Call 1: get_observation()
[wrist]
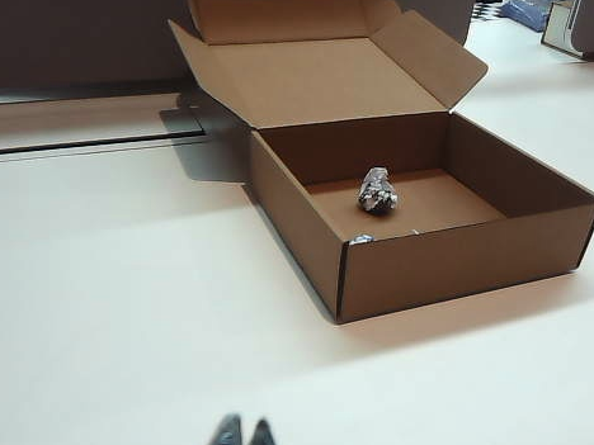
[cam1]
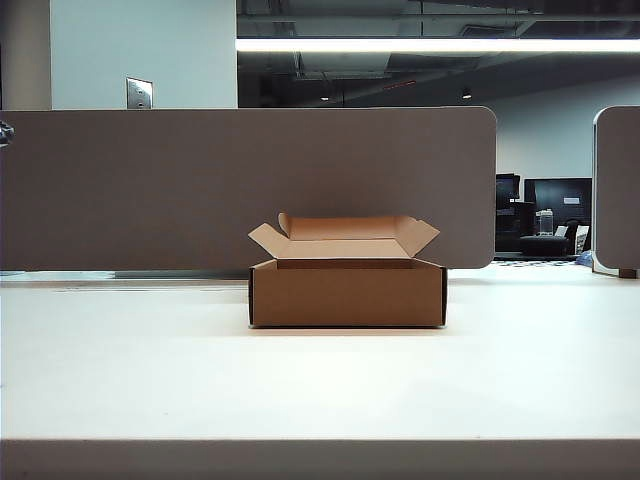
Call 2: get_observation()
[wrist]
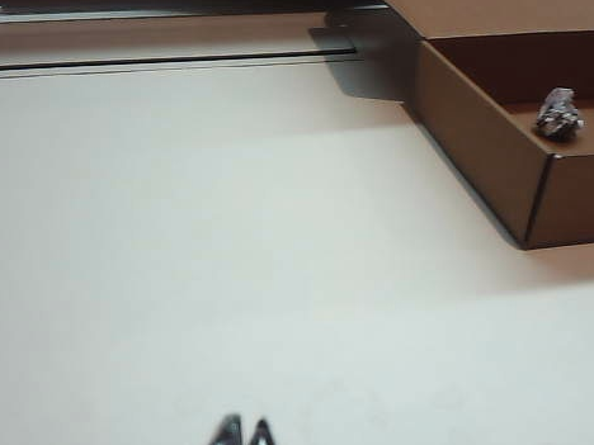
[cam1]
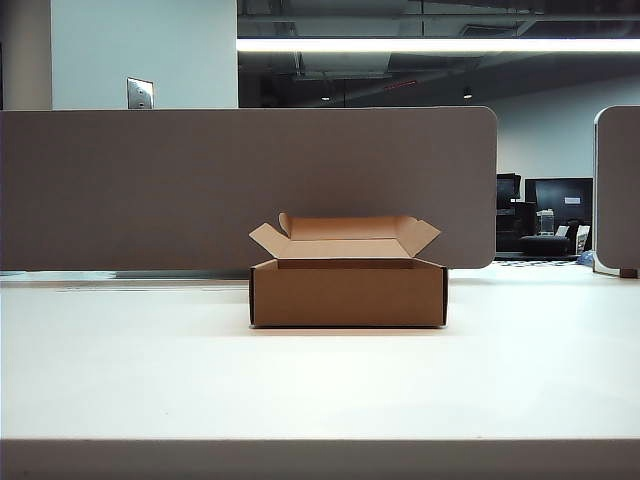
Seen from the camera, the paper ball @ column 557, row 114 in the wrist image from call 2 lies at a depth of 0.436 m.
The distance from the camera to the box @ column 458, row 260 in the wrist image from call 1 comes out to 0.385 m.
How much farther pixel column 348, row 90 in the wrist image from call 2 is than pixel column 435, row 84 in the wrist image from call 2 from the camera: 0.085 m.
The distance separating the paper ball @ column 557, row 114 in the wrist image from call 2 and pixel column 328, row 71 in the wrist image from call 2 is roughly 0.213 m.
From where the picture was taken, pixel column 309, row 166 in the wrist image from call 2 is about 0.409 m away.
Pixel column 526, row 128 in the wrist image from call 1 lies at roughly 0.681 m from the camera.
